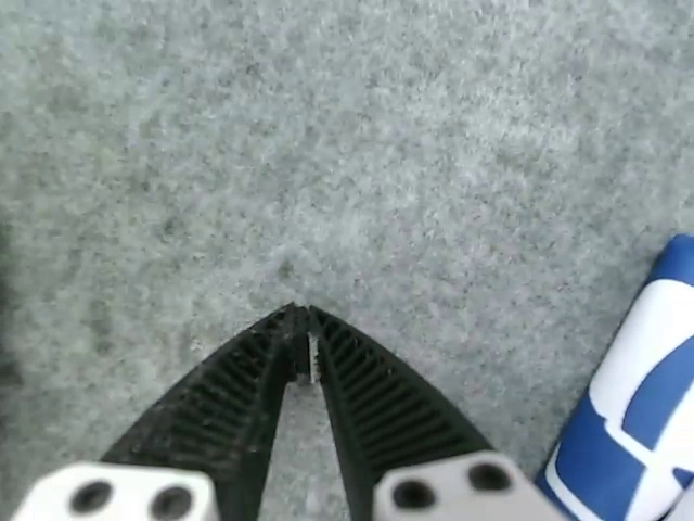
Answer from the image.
**Question:** When you look at this picture and think about how far things are from the camera, which would you say is nearer, the blue-and-white cloth near x=640, y=435 or the point at x=530, y=469?
**Answer:** The blue-and-white cloth near x=640, y=435

**Question:** From the point at x=667, y=321, how far is the blue-and-white cloth near x=640, y=435?
**Answer:** ~1 inch

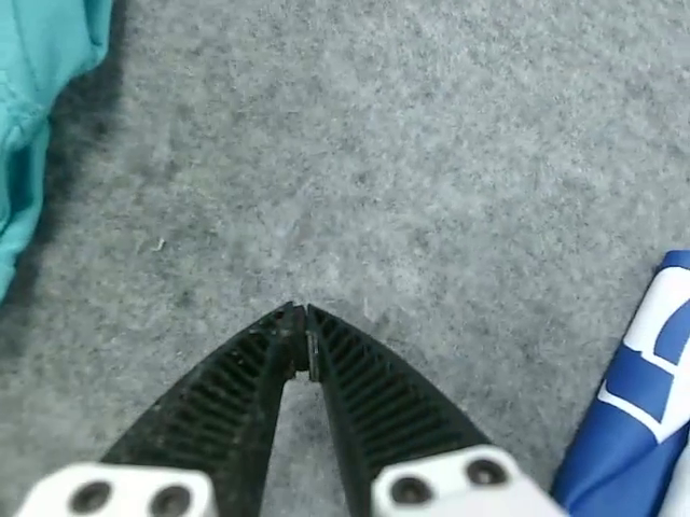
**Question:** When you look at this picture and think about how far things are from the camera, which would you say is nearer, the point at x=583, y=366 or the blue shirt near x=636, y=432?
**Answer:** The blue shirt near x=636, y=432

**Question:** From the point at x=175, y=213, how far is the blue shirt near x=636, y=432?
**Answer:** ~6 inches

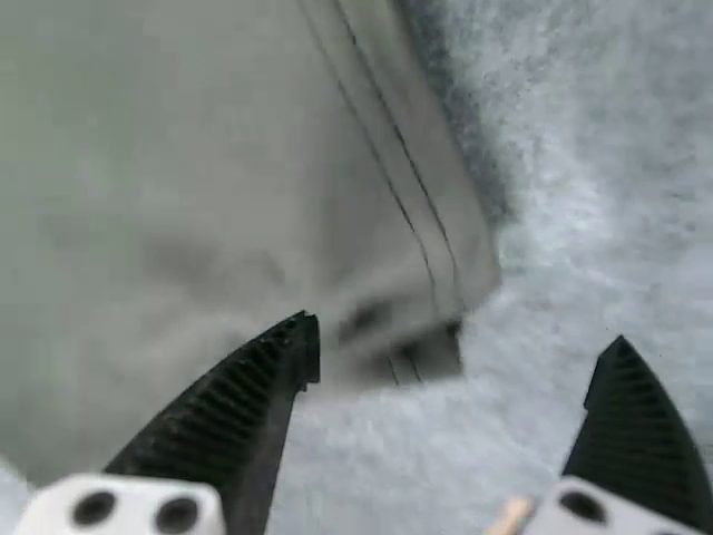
**Question:** When you look at this picture and think about how far things are from the camera, which would you say is nearer, the olive shirt near x=168, y=168 or the point at x=171, y=293?
**Answer:** The olive shirt near x=168, y=168

**Question:** From the olive shirt near x=168, y=168, how far is the point at x=244, y=363?
**Answer:** ~3 inches

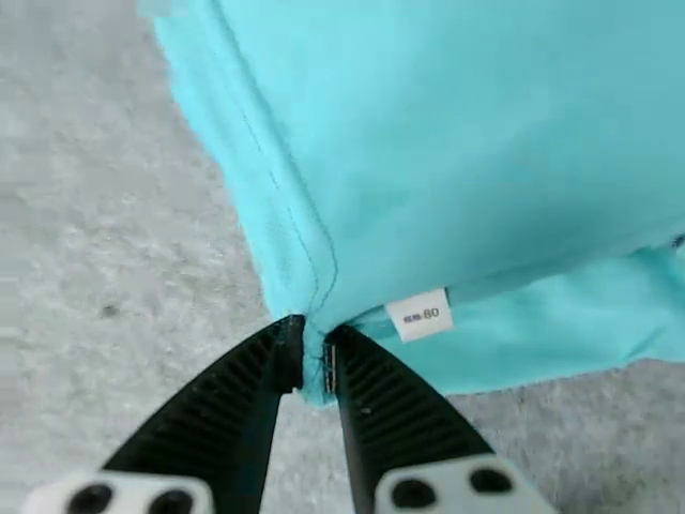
**Question:** From the point at x=90, y=419, how far is the point at x=386, y=391?
**Answer:** ~6 inches

